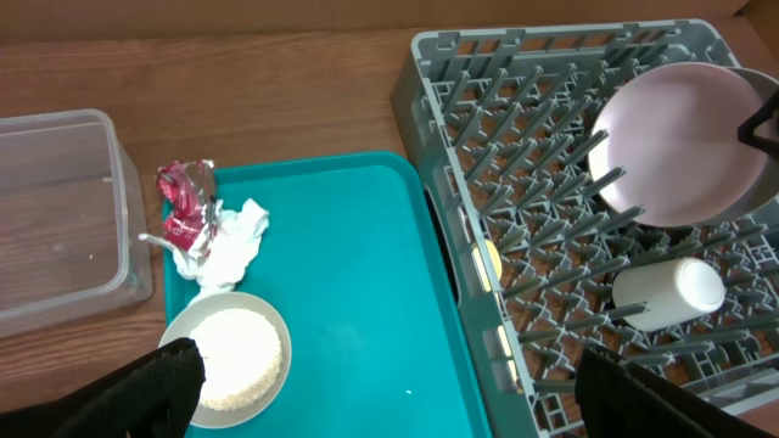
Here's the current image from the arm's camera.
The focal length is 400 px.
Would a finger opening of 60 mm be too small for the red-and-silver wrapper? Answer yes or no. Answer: no
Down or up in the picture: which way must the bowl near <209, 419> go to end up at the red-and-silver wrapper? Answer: up
